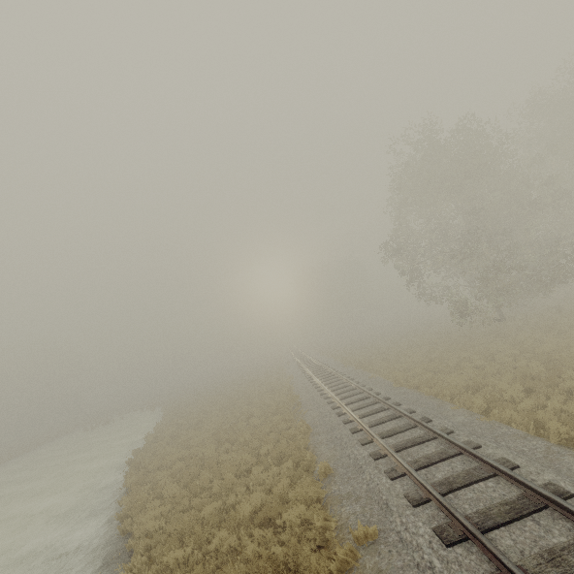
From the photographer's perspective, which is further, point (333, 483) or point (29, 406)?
point (29, 406)

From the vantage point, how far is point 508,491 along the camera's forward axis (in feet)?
19.6

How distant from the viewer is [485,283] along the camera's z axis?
857 inches

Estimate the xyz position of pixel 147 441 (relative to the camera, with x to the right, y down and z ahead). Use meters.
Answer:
(-9.63, 10.78, 21.68)

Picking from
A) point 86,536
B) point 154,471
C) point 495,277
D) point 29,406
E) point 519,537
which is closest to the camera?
point 519,537

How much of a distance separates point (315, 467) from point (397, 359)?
15.6m

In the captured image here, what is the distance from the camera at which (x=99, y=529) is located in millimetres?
11565

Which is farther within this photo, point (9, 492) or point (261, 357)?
point (261, 357)

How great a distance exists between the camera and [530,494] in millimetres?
5602

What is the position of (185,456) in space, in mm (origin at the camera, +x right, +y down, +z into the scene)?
(-5158, 8684, 15915)

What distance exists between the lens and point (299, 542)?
733 cm

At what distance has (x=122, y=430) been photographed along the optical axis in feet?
113

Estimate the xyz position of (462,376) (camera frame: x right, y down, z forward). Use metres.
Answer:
(8.31, 4.27, 14.49)

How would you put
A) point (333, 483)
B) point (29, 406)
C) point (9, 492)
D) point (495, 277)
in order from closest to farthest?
1. point (333, 483)
2. point (495, 277)
3. point (9, 492)
4. point (29, 406)

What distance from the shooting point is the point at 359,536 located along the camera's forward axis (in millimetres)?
6019

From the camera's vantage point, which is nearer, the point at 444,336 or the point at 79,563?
the point at 79,563

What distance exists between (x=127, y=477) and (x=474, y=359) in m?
18.8
